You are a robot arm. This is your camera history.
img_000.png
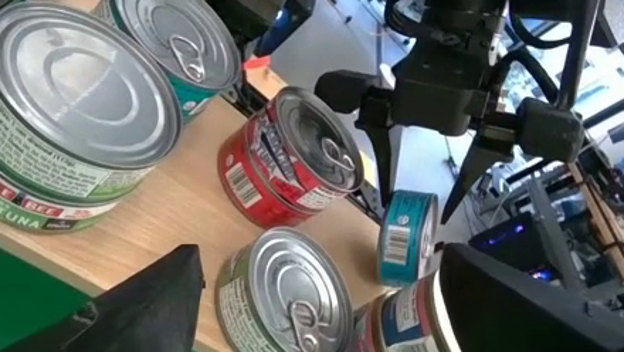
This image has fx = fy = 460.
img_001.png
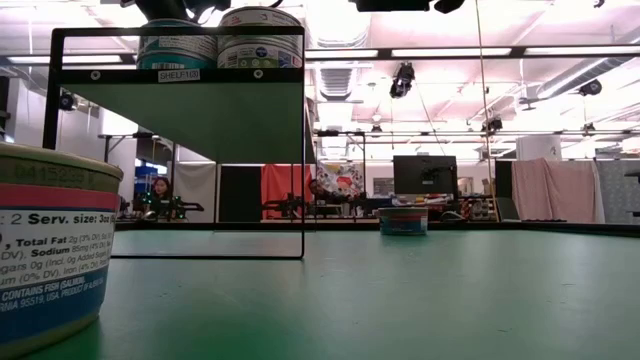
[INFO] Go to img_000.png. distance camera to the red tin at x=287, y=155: 29.4 centimetres.
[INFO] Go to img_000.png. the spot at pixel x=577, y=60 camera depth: 26.5 centimetres.
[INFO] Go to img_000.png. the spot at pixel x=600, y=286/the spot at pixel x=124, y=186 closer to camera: The spot at pixel x=124, y=186.
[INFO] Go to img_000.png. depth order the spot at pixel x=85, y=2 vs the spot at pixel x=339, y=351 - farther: The spot at pixel x=85, y=2.
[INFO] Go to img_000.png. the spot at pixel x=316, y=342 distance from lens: 26.3 centimetres.
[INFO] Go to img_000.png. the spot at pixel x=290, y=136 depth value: 29.4 centimetres.
